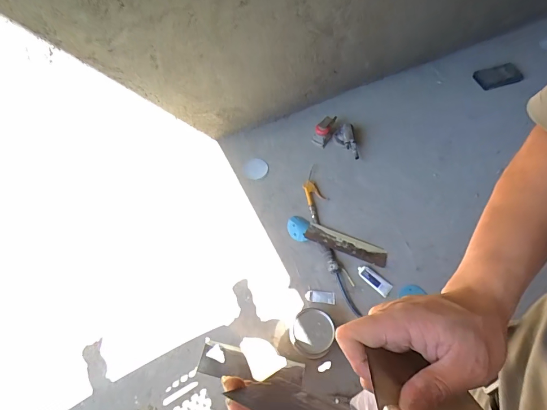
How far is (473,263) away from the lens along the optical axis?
295 millimetres

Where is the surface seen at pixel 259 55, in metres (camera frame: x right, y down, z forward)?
(-0.053, -0.576, 1.336)

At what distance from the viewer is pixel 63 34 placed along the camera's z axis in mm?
956

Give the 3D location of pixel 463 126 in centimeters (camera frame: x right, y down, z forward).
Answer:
(90.9, -37.4, 166.2)

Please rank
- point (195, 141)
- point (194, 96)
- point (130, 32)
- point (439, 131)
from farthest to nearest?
point (439, 131) → point (195, 141) → point (194, 96) → point (130, 32)

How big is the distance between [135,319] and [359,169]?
1.11 m

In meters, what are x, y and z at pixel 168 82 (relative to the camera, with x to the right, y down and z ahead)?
(-0.372, -0.433, 1.226)

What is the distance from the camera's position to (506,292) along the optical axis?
26.5 cm

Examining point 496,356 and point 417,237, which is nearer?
point 496,356

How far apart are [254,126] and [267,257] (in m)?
0.62

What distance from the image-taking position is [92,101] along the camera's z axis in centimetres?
114.6

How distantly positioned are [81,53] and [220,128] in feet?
2.01

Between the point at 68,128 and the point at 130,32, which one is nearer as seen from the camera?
the point at 130,32

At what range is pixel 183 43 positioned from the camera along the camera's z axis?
112.8cm

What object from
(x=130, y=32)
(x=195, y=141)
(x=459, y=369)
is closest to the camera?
(x=459, y=369)

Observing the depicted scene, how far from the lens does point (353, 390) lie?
1.13m

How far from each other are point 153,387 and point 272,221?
730 mm

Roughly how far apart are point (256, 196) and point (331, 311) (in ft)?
1.84

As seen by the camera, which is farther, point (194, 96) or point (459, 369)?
point (194, 96)

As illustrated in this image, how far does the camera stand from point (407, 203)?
1507mm

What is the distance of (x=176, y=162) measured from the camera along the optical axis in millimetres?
1421

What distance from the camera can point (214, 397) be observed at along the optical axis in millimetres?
1119

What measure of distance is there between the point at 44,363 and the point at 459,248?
1.55 m
